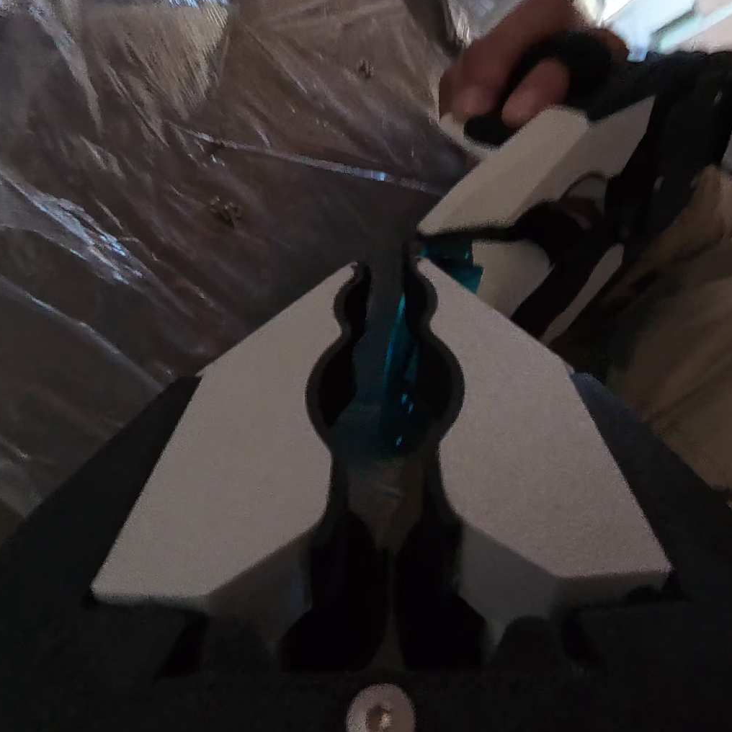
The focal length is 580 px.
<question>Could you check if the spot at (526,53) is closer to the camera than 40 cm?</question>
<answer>yes</answer>
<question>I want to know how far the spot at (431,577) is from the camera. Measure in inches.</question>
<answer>7.8 in</answer>
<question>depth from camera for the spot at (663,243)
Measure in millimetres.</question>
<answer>361 mm</answer>
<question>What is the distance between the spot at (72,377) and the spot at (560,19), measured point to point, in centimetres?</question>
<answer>19.5 cm</answer>
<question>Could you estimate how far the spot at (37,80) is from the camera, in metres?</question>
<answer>0.142 m</answer>
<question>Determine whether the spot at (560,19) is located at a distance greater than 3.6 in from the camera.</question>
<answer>yes</answer>
